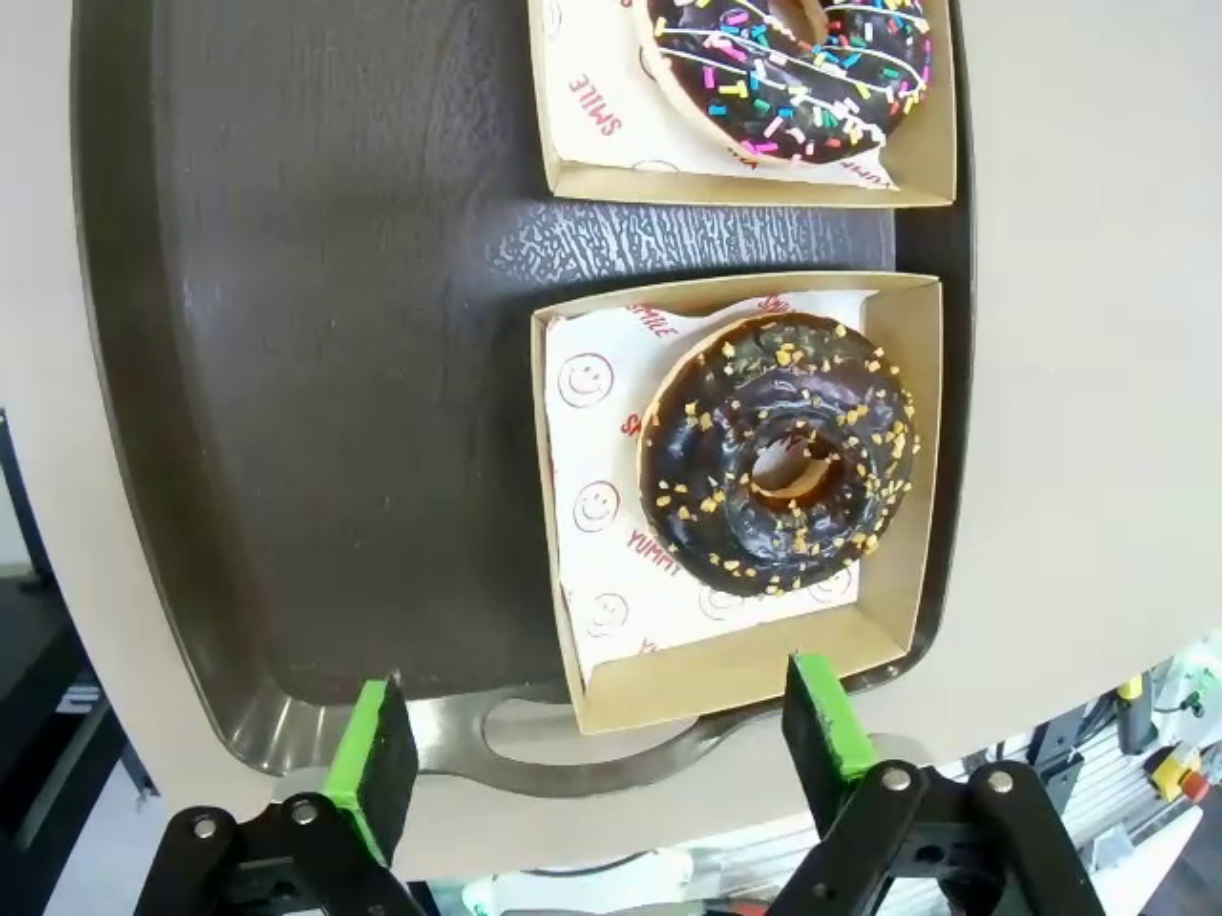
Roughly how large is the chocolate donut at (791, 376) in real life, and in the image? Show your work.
Physical size ≈ 9.0 cm
Edges: (703, 579), (847, 330)
Size in pixels = √((847 - 703)² + (579 - 330)²) = 288 px
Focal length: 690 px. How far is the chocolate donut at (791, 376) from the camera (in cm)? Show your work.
Depth = focal length · physical size / size in pixels = 690 · 9.0 / 288 = 21.6 cm
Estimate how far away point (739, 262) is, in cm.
21.9
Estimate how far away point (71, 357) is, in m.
0.190
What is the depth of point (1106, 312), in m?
0.258
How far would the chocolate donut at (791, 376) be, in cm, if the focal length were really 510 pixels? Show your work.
Depth = focal length · physical size / size in pixels = 510 · 9.0 / 288 = 15.9 cm
